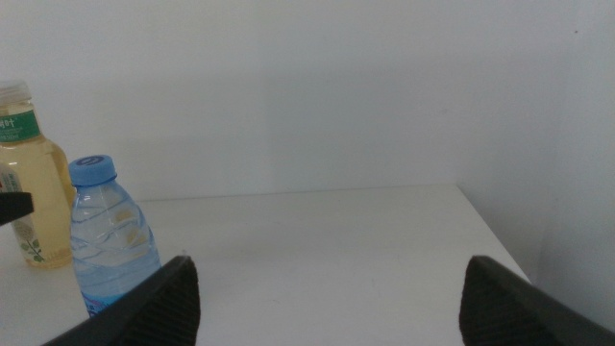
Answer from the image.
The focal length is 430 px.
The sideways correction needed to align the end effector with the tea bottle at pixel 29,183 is 30 cm to the left.
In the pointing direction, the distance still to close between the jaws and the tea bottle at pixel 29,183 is 32 cm.
